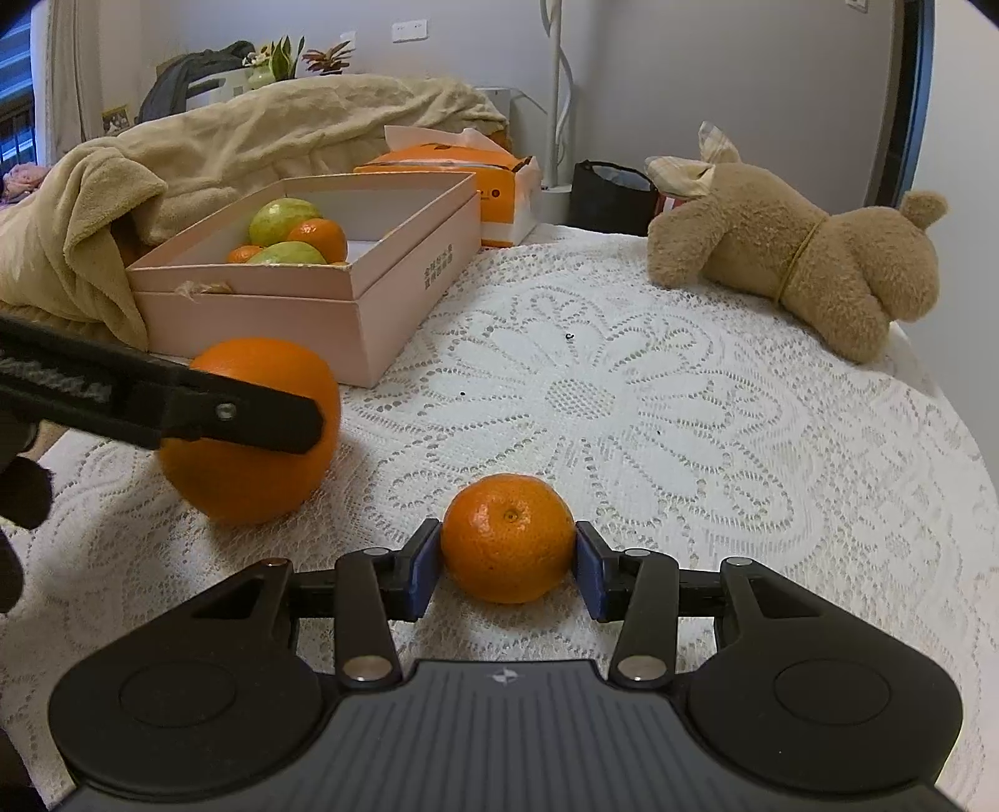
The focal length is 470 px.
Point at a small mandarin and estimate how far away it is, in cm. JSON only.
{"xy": [507, 544], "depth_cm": 11.7}
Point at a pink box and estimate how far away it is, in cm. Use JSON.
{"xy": [250, 306], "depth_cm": 20.9}
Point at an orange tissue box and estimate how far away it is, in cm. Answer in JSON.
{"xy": [482, 173], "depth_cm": 32.8}
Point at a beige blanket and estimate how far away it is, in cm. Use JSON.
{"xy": [188, 157], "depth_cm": 28.2}
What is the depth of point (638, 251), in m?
0.357
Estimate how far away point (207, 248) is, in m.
0.290
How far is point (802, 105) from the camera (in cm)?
113.5
